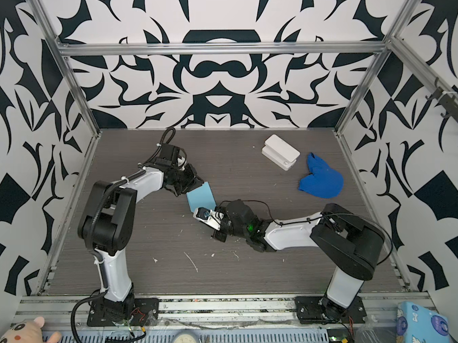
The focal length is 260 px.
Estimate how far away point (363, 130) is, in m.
1.096
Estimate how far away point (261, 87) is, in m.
1.123
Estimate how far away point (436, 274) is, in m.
0.753
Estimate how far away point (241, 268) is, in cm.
83.9
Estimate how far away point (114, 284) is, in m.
0.601
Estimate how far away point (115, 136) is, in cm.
123.1
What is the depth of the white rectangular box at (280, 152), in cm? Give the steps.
Physical span ≈ 15.7 cm
Endpoints: (264, 141), (296, 162)
Apparent span = sqrt((296 - 264)^2 + (162 - 141)^2) = 38 px
Depth = focal length * physical span / apparent span = 260 * 15.7 / 38 = 107.4 cm
